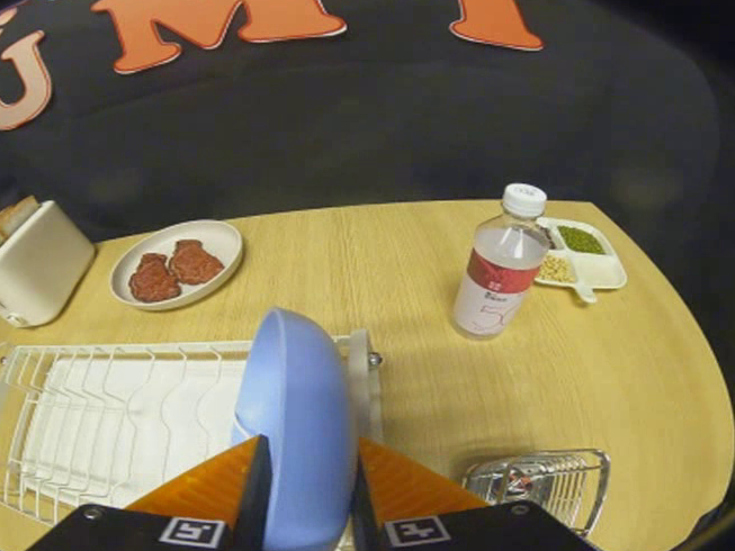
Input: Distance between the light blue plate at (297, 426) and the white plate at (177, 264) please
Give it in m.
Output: It's about 0.413 m.
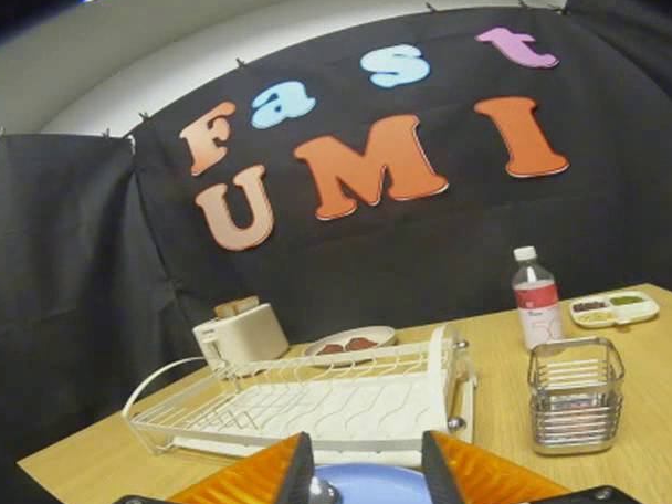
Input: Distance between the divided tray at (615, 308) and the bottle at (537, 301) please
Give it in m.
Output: It's about 0.213 m.
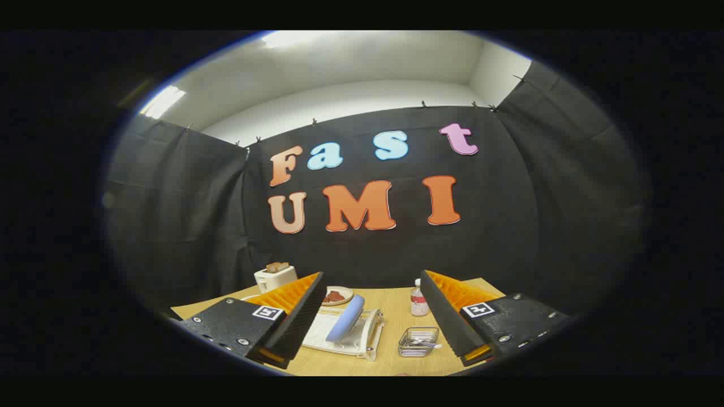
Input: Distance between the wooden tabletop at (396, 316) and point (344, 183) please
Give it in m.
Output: It's about 0.699 m.
